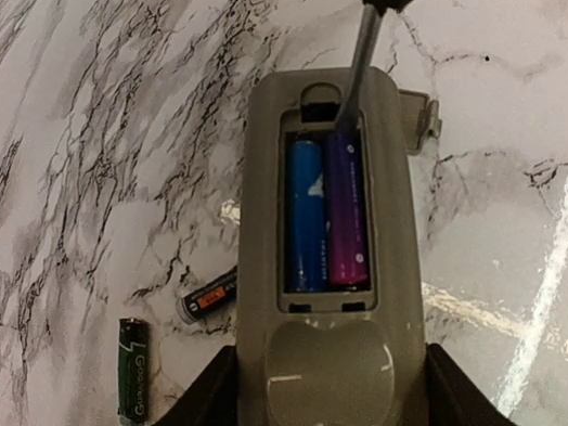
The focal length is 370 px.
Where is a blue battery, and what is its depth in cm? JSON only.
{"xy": [306, 262], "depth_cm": 8.8}
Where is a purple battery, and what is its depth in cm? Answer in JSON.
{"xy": [347, 262], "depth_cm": 8.7}
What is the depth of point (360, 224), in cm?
9.1
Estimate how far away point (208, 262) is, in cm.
12.3
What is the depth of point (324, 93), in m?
0.107
